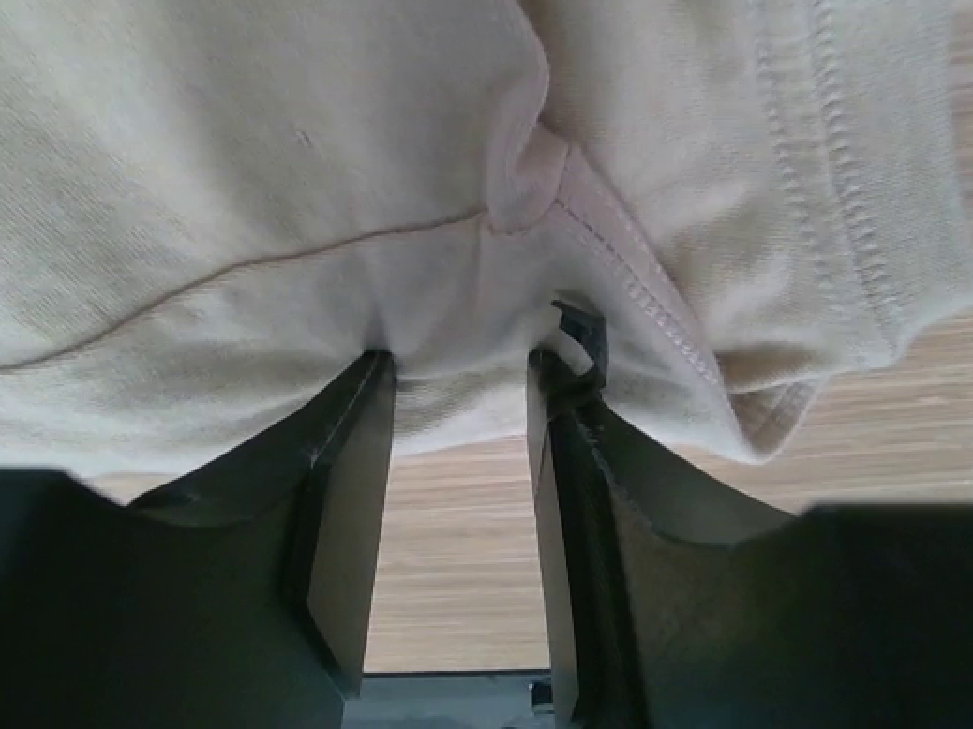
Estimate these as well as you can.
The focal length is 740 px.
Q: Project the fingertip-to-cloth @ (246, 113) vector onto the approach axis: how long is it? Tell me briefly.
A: About 0.6 cm, forward only.
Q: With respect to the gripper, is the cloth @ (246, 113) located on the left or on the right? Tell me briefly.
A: That's left.
